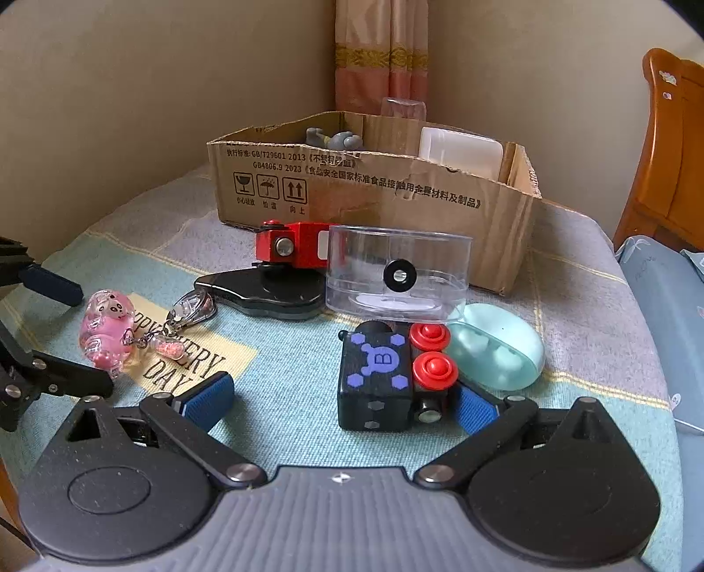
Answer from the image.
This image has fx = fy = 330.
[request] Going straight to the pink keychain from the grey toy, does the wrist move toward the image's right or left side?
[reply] left
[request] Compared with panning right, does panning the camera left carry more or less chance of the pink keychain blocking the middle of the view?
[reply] more
